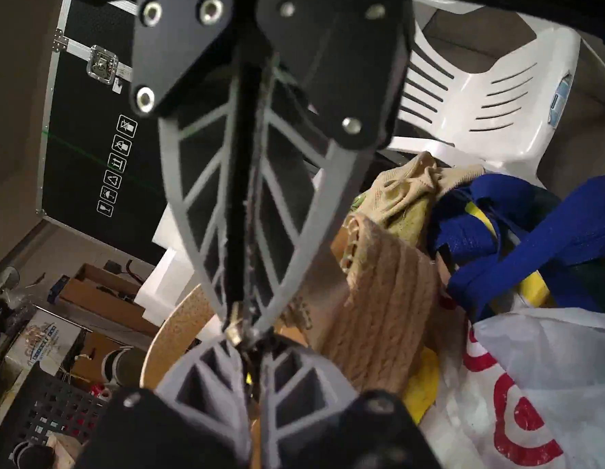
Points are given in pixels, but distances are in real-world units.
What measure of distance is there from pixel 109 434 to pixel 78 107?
1.31 m

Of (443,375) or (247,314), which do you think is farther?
(443,375)

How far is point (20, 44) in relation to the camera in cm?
217.6

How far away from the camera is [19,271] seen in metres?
2.26

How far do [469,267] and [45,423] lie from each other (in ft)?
2.56

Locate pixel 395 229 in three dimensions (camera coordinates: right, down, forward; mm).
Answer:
(73, -4, 264)

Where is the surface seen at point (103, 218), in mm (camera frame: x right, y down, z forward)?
(-859, -75, 1329)

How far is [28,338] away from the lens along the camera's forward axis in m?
1.68

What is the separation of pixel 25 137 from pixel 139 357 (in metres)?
3.63

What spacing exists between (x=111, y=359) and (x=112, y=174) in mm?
1090

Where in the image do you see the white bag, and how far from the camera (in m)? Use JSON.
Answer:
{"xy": [559, 405], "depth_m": 0.114}

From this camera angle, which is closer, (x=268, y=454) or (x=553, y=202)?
(x=268, y=454)

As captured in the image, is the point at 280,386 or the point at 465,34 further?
the point at 465,34

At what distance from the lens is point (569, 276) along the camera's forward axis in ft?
0.59

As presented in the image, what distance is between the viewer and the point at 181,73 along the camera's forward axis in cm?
6.8

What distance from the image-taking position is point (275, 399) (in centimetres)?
7.9

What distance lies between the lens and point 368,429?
0.218 feet

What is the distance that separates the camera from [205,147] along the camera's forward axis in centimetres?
8.3
